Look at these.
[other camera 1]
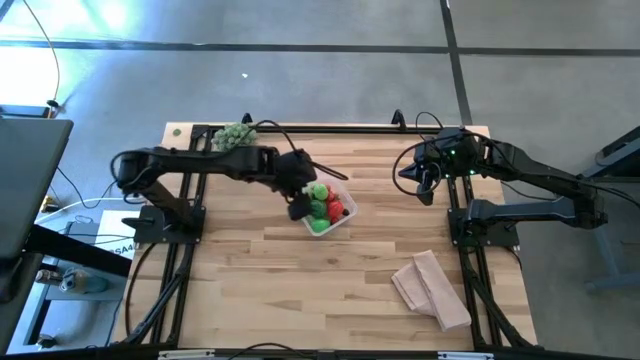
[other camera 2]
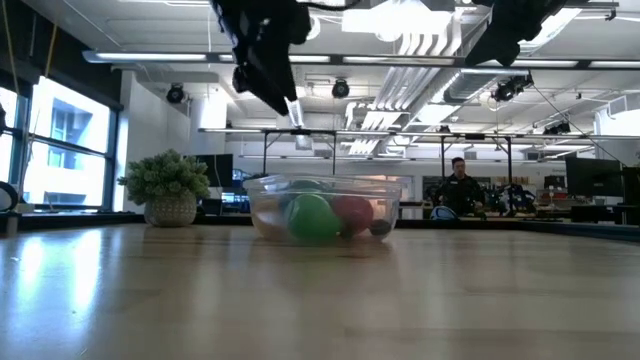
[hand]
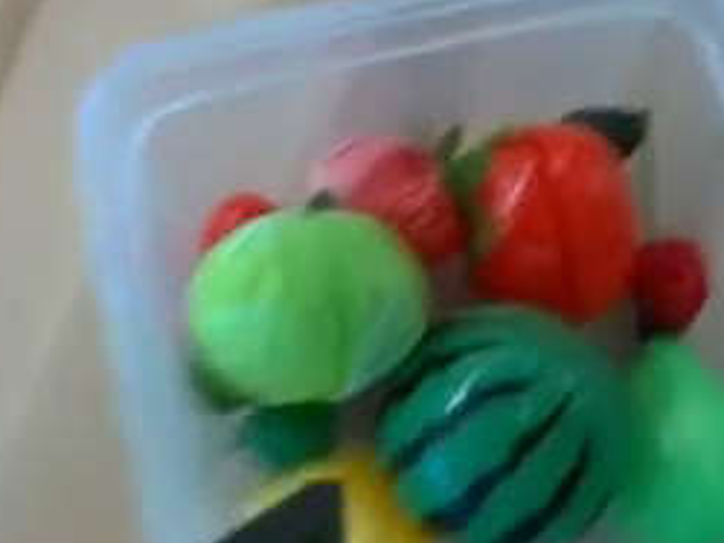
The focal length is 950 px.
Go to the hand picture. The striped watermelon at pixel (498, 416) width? That'd be about 5.9 cm.
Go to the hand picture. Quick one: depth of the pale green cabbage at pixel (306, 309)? That's 20.5 cm.
